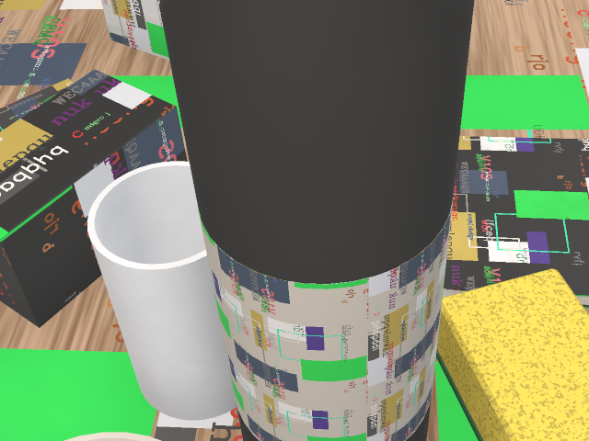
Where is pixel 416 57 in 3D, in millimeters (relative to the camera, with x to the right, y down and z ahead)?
(30, -41, 207)

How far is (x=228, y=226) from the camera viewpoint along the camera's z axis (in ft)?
0.836

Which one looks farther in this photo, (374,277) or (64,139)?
(64,139)

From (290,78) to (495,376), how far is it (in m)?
0.211

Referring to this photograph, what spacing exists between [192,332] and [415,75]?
0.183 metres

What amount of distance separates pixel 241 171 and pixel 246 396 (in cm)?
12.9

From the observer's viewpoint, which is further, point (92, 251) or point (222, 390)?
point (92, 251)

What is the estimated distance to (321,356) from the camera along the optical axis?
11.16 inches

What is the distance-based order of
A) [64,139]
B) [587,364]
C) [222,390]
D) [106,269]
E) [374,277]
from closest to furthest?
[374,277], [106,269], [587,364], [222,390], [64,139]

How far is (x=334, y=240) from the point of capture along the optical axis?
24.3cm

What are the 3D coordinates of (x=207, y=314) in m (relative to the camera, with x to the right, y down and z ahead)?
(-0.037, 0.040, 0.351)

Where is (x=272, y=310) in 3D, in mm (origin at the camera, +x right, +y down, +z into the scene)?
(-7, 30, 272)

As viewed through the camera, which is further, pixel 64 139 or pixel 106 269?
pixel 64 139

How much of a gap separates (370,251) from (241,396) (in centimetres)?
11.7

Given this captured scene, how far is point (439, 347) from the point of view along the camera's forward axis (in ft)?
1.346

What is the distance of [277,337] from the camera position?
28.2 cm

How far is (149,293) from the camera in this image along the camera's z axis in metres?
0.336

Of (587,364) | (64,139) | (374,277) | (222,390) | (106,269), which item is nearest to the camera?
(374,277)

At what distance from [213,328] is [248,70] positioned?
0.177 metres

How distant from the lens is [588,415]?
34.7cm

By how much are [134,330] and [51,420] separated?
8.5cm

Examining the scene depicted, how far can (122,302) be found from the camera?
1.147 feet

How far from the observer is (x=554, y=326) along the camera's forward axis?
0.381 metres
